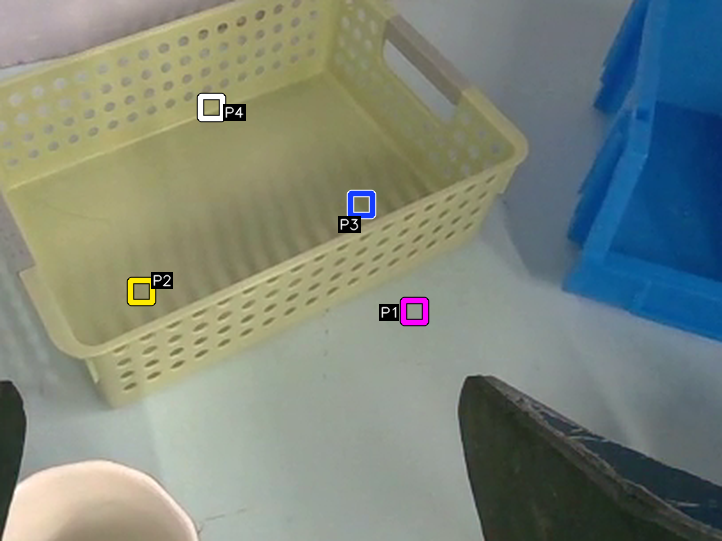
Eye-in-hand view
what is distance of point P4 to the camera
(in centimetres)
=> 56.9 cm
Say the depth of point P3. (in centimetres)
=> 53.7 cm
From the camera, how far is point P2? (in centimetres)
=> 47.2 cm
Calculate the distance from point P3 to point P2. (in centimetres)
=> 16.4 cm
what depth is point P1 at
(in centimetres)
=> 49.4 cm
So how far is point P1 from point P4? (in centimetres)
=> 22.1 cm
